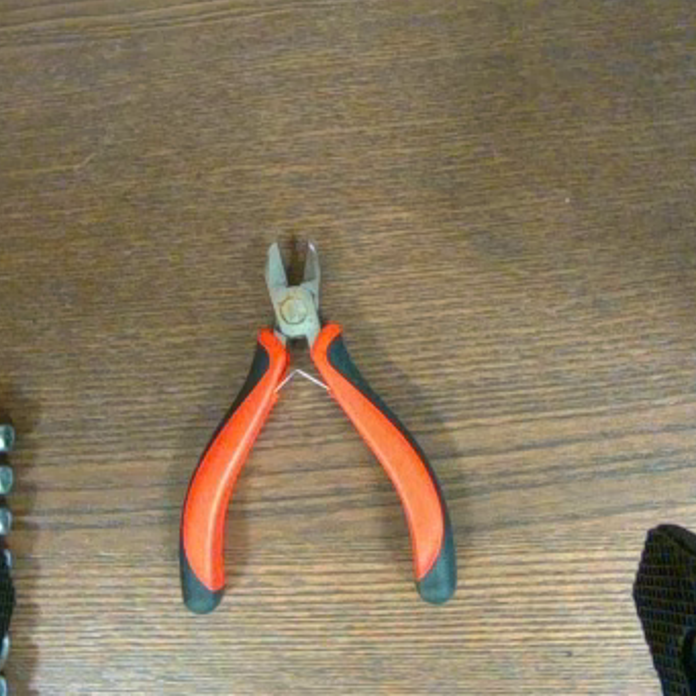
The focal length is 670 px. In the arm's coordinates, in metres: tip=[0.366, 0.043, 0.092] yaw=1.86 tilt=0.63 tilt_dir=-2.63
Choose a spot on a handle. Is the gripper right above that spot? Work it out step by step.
Handle: pixel (401, 458)
Where the gripper would land: (379, 502)
Error right in the image ≈ 0.007 m
Error up in the image ≈ 0.014 m
Image right, in the arm's axes = (cos(yaw), sin(yaw)) = (cos(1.86), sin(1.86)) = (-0.285, 0.958)
Image up, in the arm's axes = (-sin(yaw), cos(yaw)) = (-0.958, -0.285)
Move = error right · image right + error up · image up = 0.007 · (-0.285, 0.958) + 0.014 · (-0.958, -0.285) = (-0.015, 0.003) m
Goal = tip + move = (0.366, 0.043) + (-0.015, 0.003) = (0.351, 0.046) m
Length of the move = √((-0.015)² + 0.003²) = 0.015 m
Lined up (within 0.02 m)? 0.015 < 0.02, so yes
